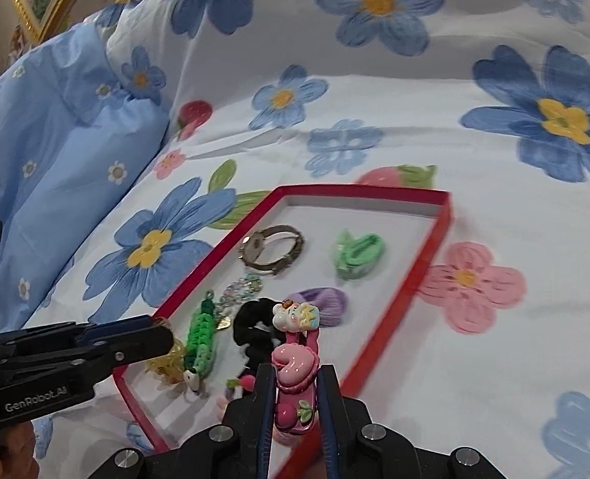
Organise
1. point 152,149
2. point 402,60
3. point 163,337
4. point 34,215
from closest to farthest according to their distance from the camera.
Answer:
point 163,337 < point 402,60 < point 34,215 < point 152,149

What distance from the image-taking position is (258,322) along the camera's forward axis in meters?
0.23

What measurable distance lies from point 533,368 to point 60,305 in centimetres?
62.5

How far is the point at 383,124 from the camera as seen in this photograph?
1.263 feet

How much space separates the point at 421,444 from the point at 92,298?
46.7 centimetres

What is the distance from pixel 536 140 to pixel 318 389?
36.3 cm

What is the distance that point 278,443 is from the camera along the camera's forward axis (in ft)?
0.54

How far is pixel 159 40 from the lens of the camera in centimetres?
53.2

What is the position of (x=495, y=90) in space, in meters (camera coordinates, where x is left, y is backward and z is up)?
(-0.269, -0.329, 0.218)

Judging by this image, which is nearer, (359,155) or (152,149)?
(359,155)

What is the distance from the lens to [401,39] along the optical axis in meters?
0.36

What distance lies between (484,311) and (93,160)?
2.359 feet

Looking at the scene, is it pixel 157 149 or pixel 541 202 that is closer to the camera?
pixel 541 202

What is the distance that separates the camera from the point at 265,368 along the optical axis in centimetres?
10.9

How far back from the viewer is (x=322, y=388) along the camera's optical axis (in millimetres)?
100

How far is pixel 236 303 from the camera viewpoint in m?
0.28

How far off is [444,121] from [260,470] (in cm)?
40.4

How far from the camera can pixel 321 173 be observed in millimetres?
404

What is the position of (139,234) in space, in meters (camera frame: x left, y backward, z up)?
(0.256, -0.472, 0.016)

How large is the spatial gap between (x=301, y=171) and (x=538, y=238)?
11.97 inches

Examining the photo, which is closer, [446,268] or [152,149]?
[446,268]

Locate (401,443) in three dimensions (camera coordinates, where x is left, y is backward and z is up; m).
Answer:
(-0.028, -0.065, -0.052)

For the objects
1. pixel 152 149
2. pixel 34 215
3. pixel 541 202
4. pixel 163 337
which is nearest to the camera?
pixel 163 337
